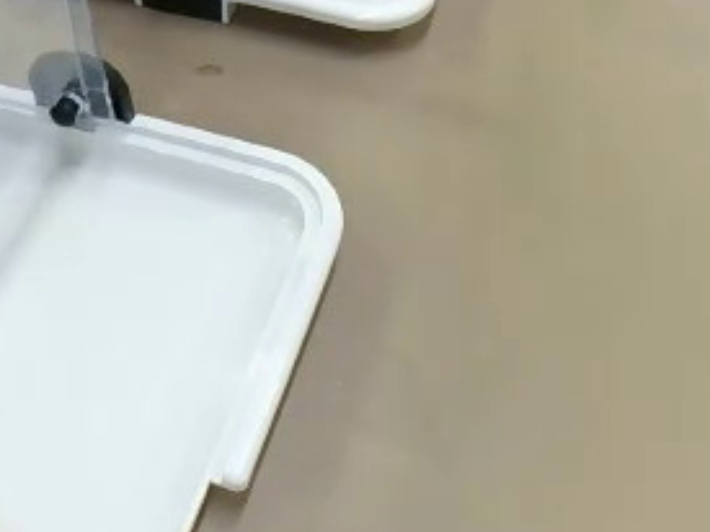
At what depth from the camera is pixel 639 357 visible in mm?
473

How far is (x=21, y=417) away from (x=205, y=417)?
0.284 ft

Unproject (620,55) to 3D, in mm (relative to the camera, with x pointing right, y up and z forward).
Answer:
(179, 140, 599)

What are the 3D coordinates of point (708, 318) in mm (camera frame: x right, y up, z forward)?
(196, -26, 492)

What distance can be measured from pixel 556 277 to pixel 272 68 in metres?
0.209

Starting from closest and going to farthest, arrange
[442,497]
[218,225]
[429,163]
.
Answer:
[442,497] → [218,225] → [429,163]

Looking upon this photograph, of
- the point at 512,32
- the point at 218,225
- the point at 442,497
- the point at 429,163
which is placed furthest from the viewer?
the point at 512,32

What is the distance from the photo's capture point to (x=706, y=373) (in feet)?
1.554

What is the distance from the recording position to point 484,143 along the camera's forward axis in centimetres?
54.1

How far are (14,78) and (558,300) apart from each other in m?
0.319

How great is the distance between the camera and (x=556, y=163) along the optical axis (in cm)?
53.9

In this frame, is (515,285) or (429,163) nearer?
(515,285)

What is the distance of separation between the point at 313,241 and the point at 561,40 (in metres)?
0.253

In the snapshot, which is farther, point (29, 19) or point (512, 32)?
point (512, 32)

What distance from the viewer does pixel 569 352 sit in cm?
47.1

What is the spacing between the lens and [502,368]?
0.461 metres

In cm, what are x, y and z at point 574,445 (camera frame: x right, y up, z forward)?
(10.8, -8.5, 44.3)

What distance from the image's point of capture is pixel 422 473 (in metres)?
0.426

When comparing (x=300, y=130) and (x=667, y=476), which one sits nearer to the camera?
(x=667, y=476)

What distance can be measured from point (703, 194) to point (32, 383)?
0.395 meters

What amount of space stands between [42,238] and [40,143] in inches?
2.51

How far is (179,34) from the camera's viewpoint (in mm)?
566

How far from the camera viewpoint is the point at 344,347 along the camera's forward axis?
0.457 m
